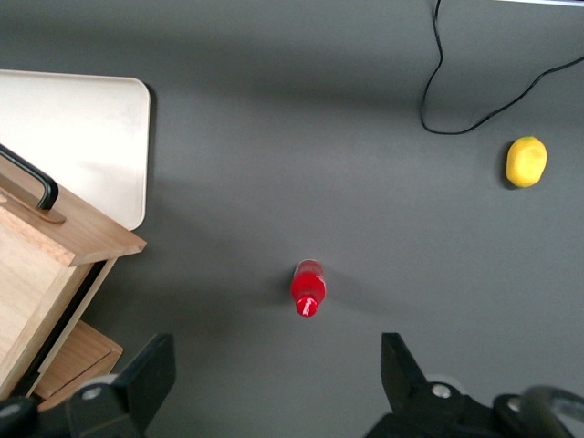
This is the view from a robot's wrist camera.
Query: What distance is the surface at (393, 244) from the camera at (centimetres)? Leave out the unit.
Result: 62.0
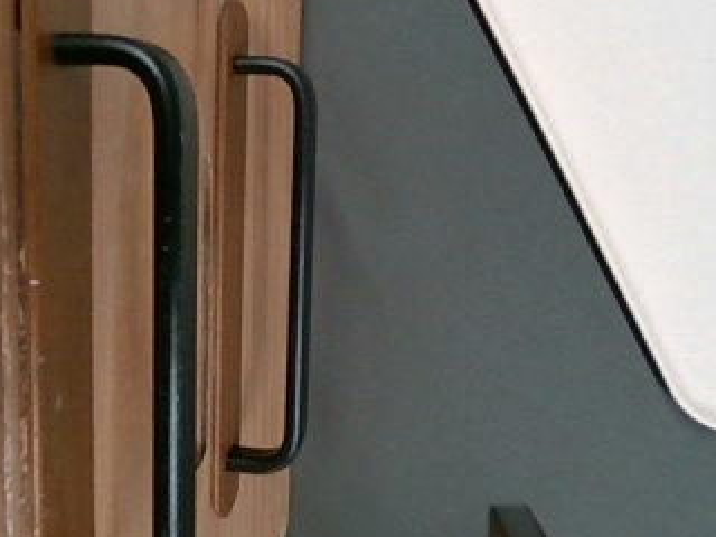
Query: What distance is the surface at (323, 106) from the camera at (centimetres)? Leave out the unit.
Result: 45.8
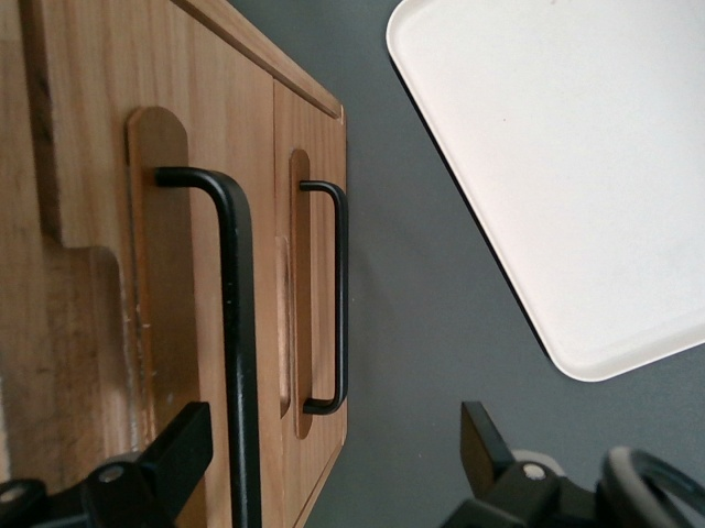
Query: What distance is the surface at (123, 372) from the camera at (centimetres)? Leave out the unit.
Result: 14.3
